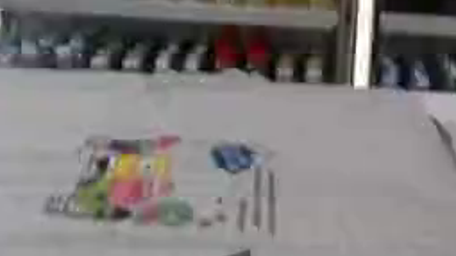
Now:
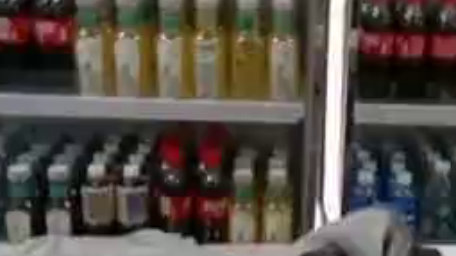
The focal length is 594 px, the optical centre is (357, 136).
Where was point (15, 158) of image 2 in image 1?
[95, 52]
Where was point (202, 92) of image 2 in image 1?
[252, 0]
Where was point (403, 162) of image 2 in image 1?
[422, 68]
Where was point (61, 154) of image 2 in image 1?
[132, 50]
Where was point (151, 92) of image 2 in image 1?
out of view
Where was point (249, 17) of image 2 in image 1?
out of view
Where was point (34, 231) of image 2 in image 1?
hidden
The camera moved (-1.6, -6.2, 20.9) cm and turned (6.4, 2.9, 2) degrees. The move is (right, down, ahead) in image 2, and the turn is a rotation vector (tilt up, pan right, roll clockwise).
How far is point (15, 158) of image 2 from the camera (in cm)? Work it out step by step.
In image 1: (95, 52)
Lens distortion: small
Without the rotation = (95, 52) rotated by (-6.4, -2.9, -2) degrees = (59, 128)
Disparity in x = 59 - 15 = 44 px
Pixels from centre = 59 - 357 = -298 px
Depth = (focal length × move right - pixels from centre × move ahead) / disparity = (594 × (-1.6) - (-298) × 20.9) / 44 = (-950.4 - (-6228.2)) / 44 = 5277.8 / 44 = 120.0 cm
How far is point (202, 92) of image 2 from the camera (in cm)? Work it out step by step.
In image 1: (252, 0)
Lens distortion: small
Without the rotation = (252, 0) rotated by (-6.4, -2.9, -2) degrees = (219, 72)
Disparity in y = 72 - 92 = -20 px
Pixels from centre = 72 - 136 = -64 px
Depth = (focal length × move down - pixels from centre × move ahead) / disparity = (594 × (-6.2) - (-64) × 20.9) / (-20) = (-3682.8 - (-1337.6)) / (-20) = -2345.2 / (-20) = 117.3 cm
